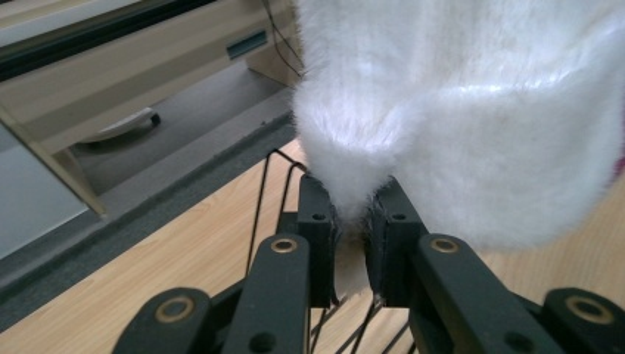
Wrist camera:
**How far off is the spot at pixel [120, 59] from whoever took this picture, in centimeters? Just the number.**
112.8

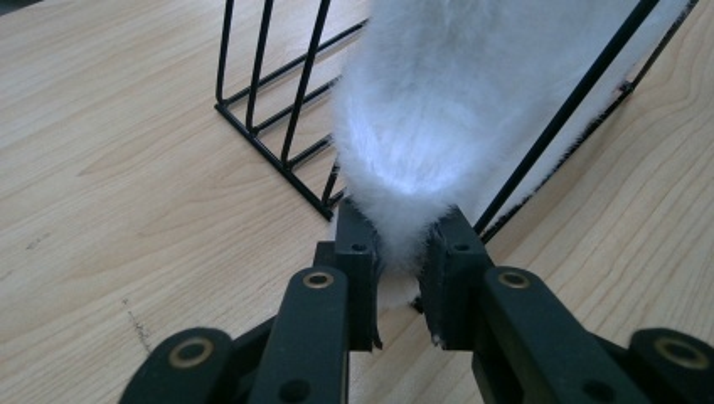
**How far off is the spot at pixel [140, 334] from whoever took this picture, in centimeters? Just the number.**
14.9

